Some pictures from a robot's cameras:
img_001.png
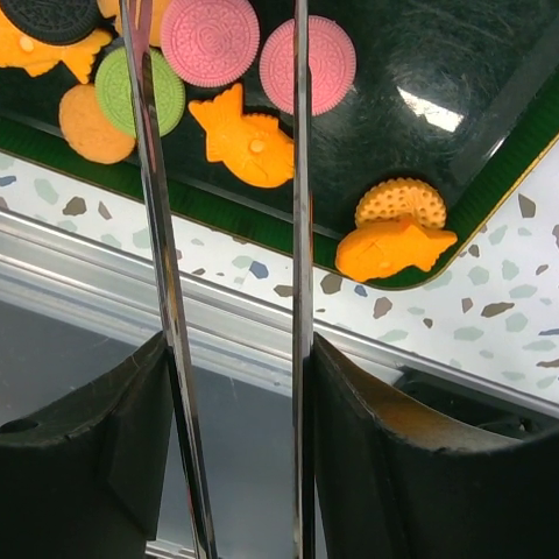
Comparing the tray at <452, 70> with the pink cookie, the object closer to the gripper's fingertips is the pink cookie.
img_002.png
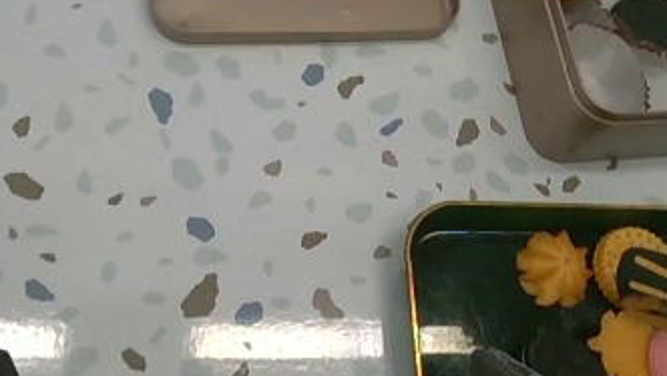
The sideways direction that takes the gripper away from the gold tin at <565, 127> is left.
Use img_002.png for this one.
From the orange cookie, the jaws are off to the left as seen in the photo.
